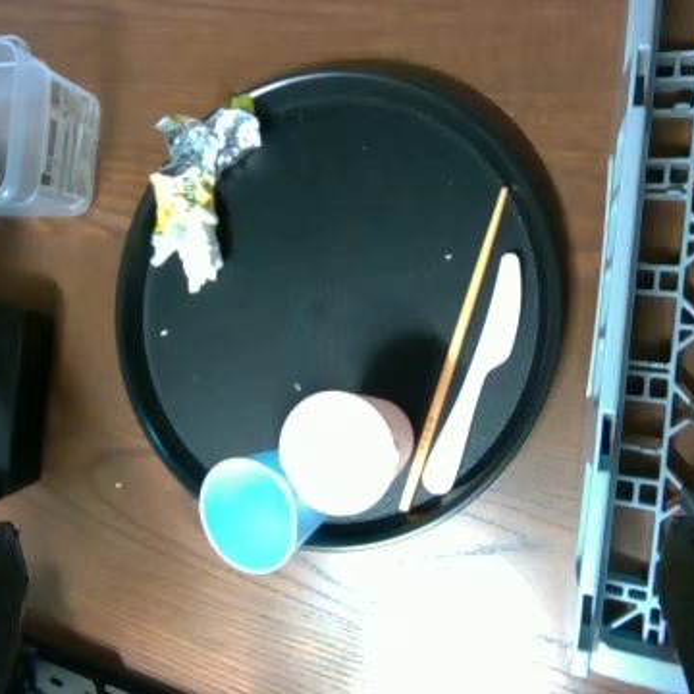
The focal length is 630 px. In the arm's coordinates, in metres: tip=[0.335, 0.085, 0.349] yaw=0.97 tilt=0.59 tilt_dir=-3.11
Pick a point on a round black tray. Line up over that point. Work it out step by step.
Round black tray: at (353, 203)
Spot straight below the gripper: (533, 417)
Gap right in the image: about -0.132 m
Gap up in the image: about 0.157 m
Image right, in the arm's axes = (cos(yaw), sin(yaw)) = (cos(0.97), sin(0.97)) = (0.565, 0.825)
Image up, in the arm's axes = (-sin(yaw), cos(yaw)) = (-0.825, 0.565)
Move = gap right * image right + gap up * image up = -0.132 * (0.565, 0.825) + 0.157 * (-0.825, 0.565) = (-0.204, -0.020) m
Goal = tip + move = (0.335, 0.085) + (-0.204, -0.020) = (0.131, 0.065) m
Distance to move = sqrt((-0.204)^2 + (-0.020)^2) = 0.205 m
Already lined up (within 0.02 m)? 0.205 >= 0.02, so no
